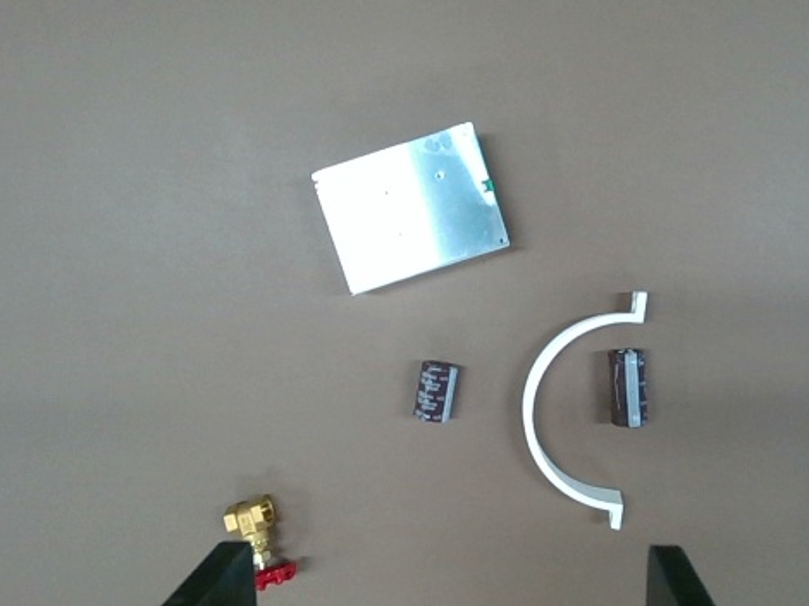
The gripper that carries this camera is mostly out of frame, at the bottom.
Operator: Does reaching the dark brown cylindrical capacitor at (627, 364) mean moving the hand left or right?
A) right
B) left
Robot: A
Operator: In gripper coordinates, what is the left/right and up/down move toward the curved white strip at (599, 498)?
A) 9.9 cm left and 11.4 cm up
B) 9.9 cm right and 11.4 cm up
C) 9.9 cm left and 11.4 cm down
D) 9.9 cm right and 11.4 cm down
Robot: D
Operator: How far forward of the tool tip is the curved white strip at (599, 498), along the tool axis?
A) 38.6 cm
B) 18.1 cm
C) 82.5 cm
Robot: A
